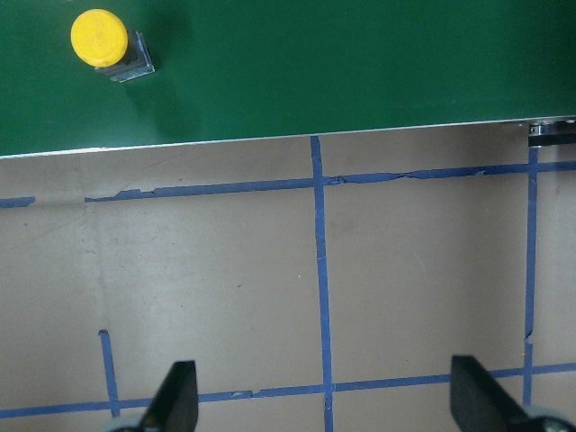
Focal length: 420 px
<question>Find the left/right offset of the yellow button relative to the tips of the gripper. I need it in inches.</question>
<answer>left 6.0</answer>
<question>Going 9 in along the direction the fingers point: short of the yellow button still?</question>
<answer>No.</answer>
